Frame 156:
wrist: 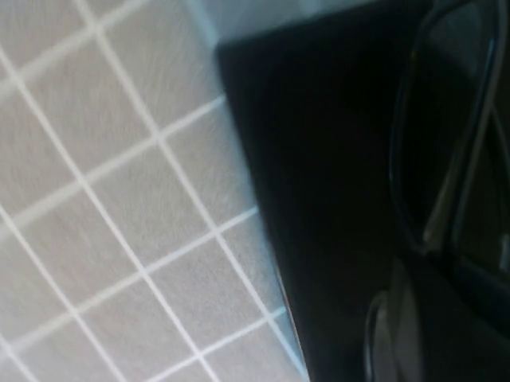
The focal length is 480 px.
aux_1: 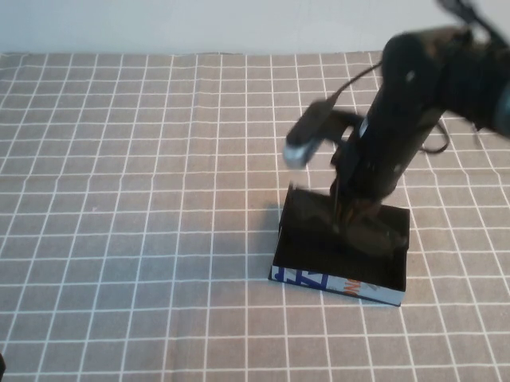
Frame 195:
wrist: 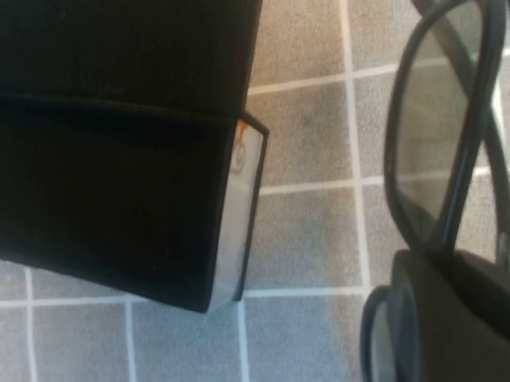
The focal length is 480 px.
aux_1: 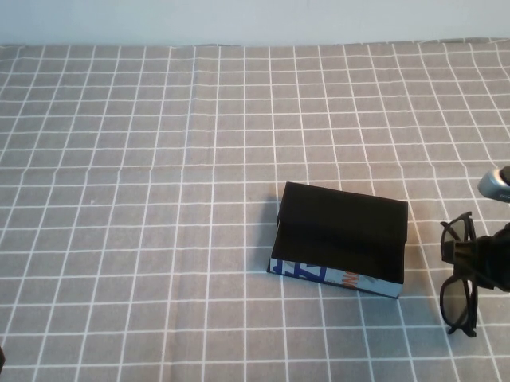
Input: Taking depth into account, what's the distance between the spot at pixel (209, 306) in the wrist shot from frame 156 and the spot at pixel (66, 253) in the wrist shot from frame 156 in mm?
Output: 72
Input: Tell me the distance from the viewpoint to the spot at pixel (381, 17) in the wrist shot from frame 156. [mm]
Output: 182
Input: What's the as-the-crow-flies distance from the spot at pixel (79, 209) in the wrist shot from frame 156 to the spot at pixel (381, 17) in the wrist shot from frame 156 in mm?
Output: 153
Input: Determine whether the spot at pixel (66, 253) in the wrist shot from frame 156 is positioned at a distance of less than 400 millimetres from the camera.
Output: yep
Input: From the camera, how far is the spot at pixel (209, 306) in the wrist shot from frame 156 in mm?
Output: 233
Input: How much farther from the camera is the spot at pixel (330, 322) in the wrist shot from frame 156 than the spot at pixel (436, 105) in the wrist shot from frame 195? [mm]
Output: 48
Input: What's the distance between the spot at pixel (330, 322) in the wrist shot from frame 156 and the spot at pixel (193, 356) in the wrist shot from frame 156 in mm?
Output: 72
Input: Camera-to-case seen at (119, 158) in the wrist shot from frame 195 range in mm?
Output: 164
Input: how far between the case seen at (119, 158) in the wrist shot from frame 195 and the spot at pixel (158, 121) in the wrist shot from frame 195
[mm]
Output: 19
